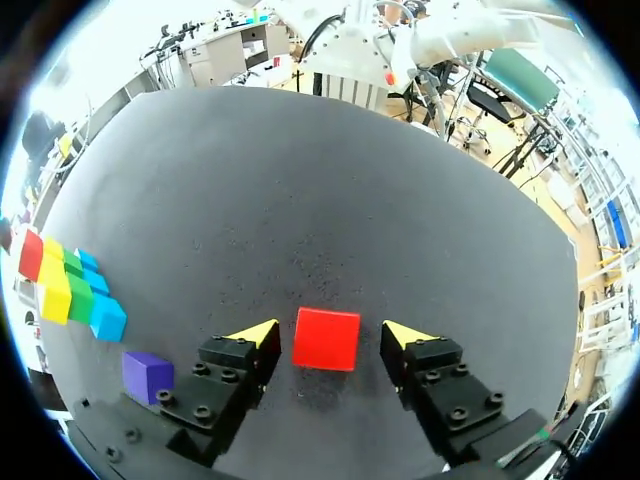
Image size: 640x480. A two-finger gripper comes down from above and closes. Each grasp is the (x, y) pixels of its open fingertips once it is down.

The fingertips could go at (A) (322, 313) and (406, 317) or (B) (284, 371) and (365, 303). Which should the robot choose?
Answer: B

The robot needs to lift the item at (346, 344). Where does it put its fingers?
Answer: [[281, 335], [369, 339]]

